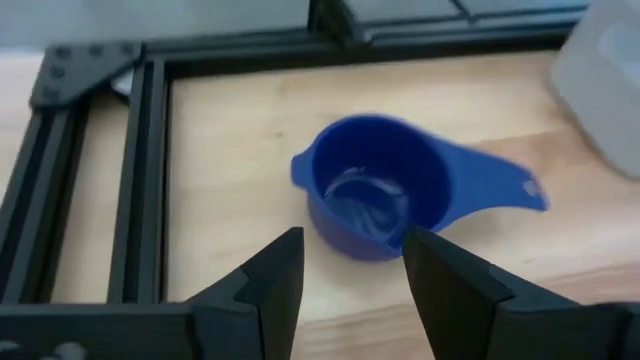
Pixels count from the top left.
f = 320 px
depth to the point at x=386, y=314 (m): 0.172
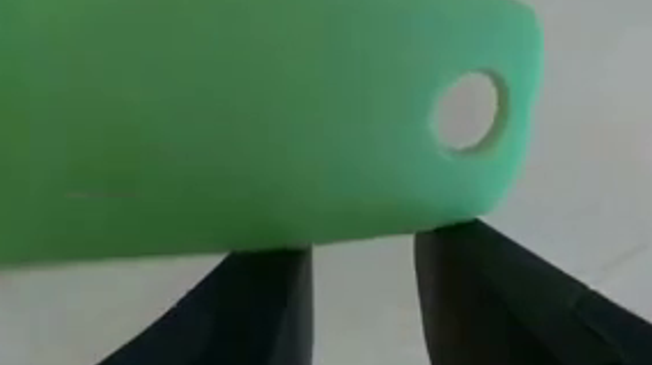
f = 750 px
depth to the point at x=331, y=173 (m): 0.095
